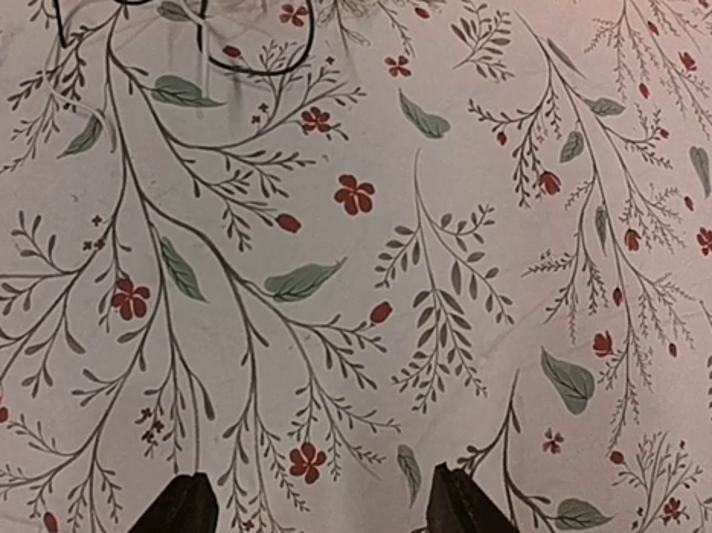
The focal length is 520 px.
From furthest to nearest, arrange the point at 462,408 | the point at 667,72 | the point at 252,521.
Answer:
the point at 667,72
the point at 462,408
the point at 252,521

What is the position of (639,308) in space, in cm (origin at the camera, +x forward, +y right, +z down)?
(22.4, 13.6, 2.2)

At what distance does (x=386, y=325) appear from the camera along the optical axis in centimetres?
19.7

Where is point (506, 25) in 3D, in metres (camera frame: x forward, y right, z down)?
(0.246, 0.082, -0.125)

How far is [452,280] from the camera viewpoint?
20.6 centimetres

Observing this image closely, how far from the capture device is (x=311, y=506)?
17.6cm

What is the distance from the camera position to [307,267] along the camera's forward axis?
0.20 meters

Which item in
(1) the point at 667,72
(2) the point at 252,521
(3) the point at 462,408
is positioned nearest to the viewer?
(2) the point at 252,521

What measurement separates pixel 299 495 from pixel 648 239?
20.1 cm

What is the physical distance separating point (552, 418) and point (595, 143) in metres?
0.14

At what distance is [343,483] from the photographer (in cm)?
18.0

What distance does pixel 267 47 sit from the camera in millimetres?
213

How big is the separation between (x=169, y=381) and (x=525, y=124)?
191 millimetres

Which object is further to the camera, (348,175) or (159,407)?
(348,175)

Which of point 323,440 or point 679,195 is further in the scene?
point 679,195

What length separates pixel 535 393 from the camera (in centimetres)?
20.3

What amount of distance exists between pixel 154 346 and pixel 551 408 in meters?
0.16

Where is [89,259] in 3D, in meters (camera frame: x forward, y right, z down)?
(0.178, -0.100, -0.002)

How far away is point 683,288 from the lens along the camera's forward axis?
0.23m

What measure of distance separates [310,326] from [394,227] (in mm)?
52

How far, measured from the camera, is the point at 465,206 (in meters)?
0.21

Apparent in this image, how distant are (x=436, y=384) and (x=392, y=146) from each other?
9.9 cm

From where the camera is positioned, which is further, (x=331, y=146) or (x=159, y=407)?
(x=331, y=146)
